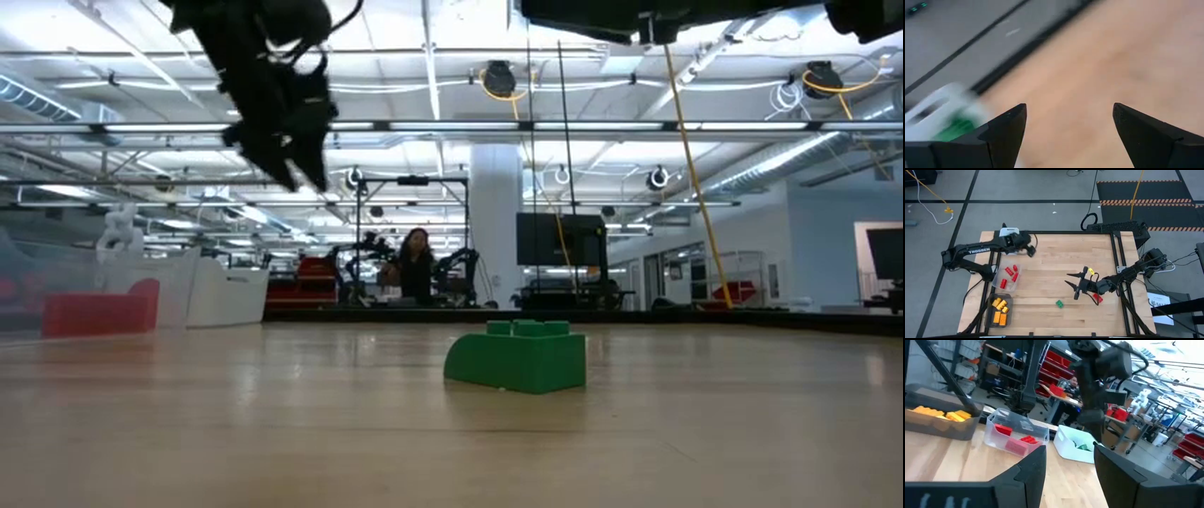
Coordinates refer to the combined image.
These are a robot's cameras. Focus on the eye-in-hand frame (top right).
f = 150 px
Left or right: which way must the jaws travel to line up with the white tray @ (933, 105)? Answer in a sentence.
The side of the gripper that the white tray @ (933, 105) is on is the left.
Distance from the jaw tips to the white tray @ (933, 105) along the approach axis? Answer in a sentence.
The gripper's remaining advance to be level with the white tray @ (933, 105) is 13.7 centimeters.
